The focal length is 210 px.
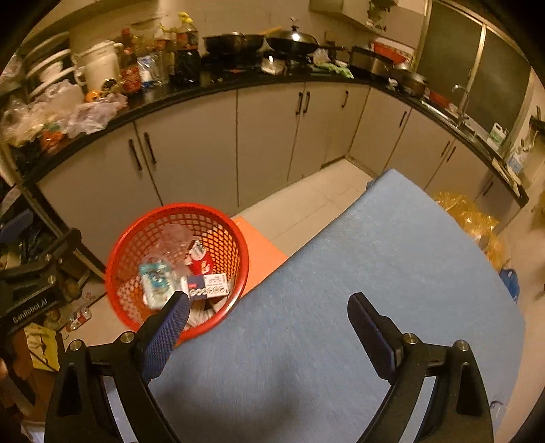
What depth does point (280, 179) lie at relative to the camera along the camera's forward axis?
1.291 meters

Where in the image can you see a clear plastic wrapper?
[174, 239]

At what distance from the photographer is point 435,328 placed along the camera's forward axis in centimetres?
22.1

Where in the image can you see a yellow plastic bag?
(469, 218)

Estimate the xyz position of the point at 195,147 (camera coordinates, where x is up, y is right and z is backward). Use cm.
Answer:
(33.6, -27.6, -71.7)

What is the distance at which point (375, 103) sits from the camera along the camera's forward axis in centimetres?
118.8

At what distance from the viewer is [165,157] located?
655mm

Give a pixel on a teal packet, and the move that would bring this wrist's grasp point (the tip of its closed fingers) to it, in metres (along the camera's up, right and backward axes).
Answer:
(155,279), offset (-0.035, -0.180, -0.164)

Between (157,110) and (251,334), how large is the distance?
26.24 inches

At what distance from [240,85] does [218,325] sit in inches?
30.41

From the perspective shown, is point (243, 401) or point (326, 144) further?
point (326, 144)

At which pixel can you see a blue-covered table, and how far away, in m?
(318, 306), 0.238 m

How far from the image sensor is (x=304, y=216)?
128.3cm

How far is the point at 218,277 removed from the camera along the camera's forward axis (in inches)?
12.31

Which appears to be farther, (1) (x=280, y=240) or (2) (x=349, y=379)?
(1) (x=280, y=240)

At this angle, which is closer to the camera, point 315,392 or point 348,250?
point 315,392

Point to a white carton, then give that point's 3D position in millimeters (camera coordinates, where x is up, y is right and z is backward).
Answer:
(209,285), at (-75, -87, -299)

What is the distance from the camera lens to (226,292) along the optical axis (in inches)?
12.32

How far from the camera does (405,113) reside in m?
1.052

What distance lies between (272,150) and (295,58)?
2.064 feet

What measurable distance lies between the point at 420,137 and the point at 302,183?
0.972 meters

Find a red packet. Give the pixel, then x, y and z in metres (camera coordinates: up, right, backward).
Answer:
(199,261), at (-0.043, -0.111, -0.327)

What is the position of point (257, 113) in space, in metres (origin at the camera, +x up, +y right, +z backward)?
(0.520, -0.044, -0.791)
